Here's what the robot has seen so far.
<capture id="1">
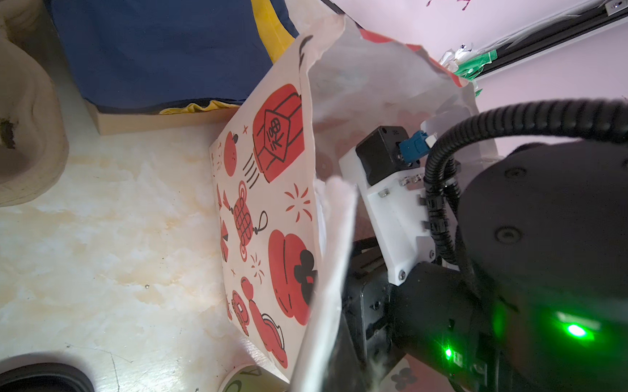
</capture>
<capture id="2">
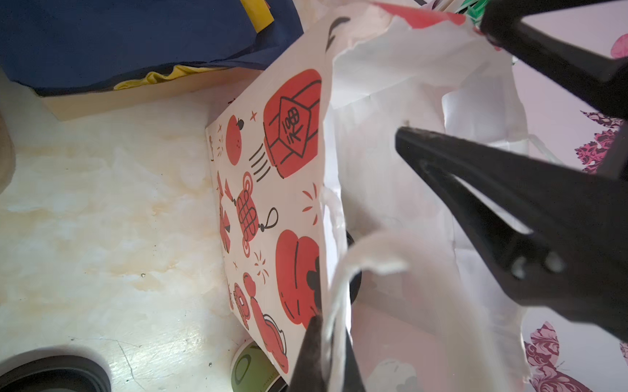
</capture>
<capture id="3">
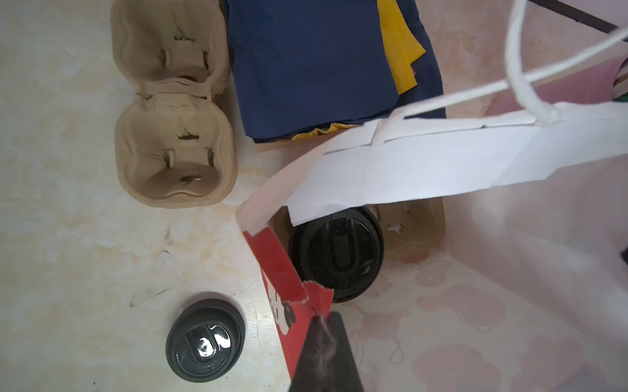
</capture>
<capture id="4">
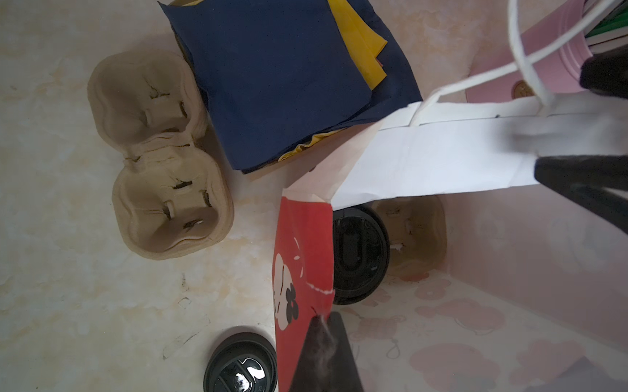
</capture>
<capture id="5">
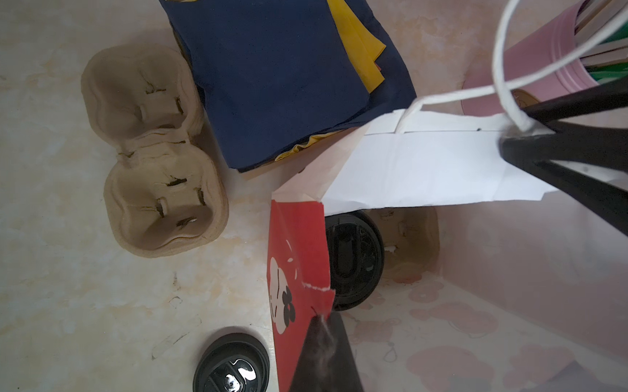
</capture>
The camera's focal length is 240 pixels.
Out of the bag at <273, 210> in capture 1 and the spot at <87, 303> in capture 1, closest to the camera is the bag at <273, 210> in capture 1.
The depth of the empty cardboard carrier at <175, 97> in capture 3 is 25.2 cm.
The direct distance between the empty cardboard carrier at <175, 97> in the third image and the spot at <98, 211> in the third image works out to 17.0 cm.
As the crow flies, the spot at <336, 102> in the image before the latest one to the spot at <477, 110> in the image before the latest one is 20.2 cm.
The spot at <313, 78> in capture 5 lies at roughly 30.9 cm from the camera.
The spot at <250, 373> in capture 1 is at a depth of 28.9 cm.
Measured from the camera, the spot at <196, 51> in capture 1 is 26.3 cm away.
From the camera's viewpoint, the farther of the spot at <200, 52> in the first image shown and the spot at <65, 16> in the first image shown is the spot at <200, 52> in the first image shown.
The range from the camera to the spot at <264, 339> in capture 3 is 33.9 cm.
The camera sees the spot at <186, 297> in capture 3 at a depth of 32.2 cm.
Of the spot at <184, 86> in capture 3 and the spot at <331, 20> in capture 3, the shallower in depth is the spot at <184, 86> in capture 3.
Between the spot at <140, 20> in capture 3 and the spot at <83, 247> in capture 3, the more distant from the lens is the spot at <83, 247> in capture 3.
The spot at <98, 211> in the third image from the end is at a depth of 30.3 cm.
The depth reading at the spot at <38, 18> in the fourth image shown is 31.9 cm.
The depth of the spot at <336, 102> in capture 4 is 29.8 cm.
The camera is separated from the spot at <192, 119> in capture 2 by 28.1 cm.
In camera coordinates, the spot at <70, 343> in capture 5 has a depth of 30.3 cm.
